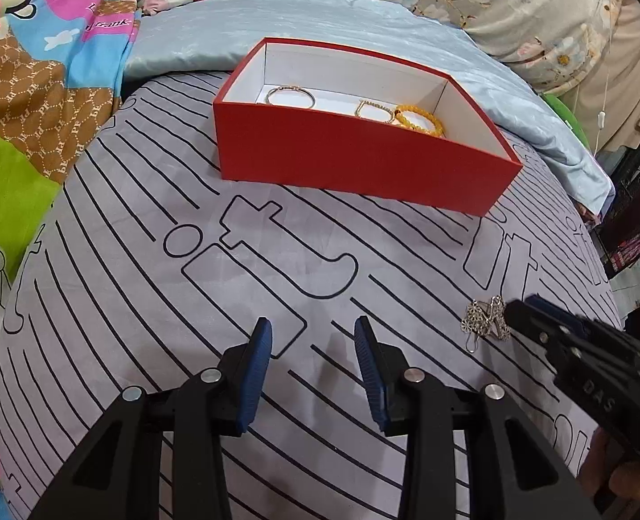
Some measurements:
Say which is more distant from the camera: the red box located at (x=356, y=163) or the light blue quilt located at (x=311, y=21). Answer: the light blue quilt
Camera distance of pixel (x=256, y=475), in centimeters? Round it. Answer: 10 centimeters
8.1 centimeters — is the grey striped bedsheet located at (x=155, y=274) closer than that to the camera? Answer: no
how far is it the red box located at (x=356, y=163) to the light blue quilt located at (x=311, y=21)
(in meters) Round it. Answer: 0.47 meters
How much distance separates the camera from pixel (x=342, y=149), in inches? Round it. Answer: 7 inches
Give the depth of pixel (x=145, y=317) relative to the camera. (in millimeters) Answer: 129 millimeters
